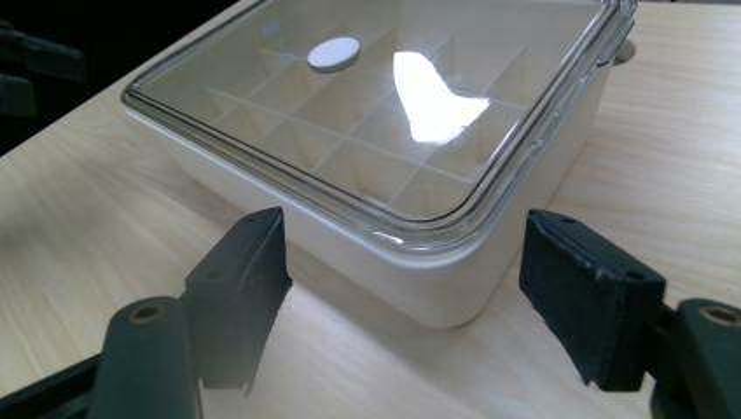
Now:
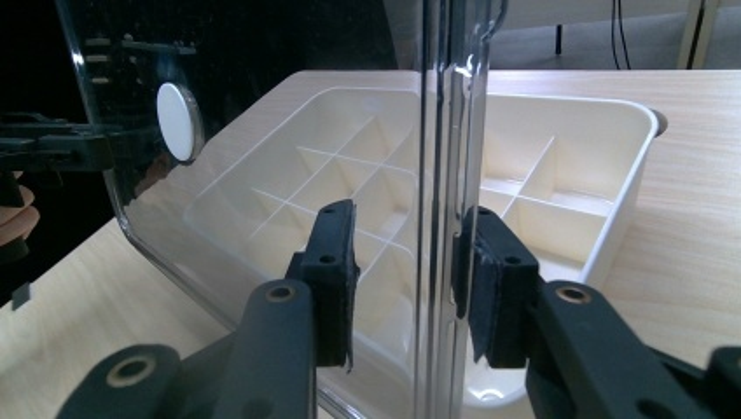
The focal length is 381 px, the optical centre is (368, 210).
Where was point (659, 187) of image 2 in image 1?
[619, 109]
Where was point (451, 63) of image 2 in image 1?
moved
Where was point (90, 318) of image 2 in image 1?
[17, 221]
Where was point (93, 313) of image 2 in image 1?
[22, 216]
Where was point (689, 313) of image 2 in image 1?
[630, 219]
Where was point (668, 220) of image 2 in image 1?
[623, 138]
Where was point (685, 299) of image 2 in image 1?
[629, 207]
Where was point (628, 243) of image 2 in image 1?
[583, 157]
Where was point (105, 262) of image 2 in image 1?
[38, 167]
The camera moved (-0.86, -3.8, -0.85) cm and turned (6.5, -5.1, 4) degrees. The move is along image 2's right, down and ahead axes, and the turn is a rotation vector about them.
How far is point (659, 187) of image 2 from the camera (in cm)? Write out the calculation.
Same point in image 1: (619, 109)
Lens distortion: small
With the camera's turn undone = (619, 109) rotated by (-6.5, 5.1, -4) degrees = (656, 130)
Disparity in y = 130 − 187 = -57 px
Pixels from centre = 130 − 210 = -80 px
Depth = (focal length × move down − pixels from centre × move ahead) ÷ disparity = (381 × (-3.8) − (-80) × (-0.85)) ÷ (-57) = (-1447.8 − 68) ÷ (-57) = -1515.8 ÷ (-57) = 26.6 cm
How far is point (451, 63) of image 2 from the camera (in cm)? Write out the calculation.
Same point in image 1: it moved, so can't triangulate
Depth ≈ 6.7 cm
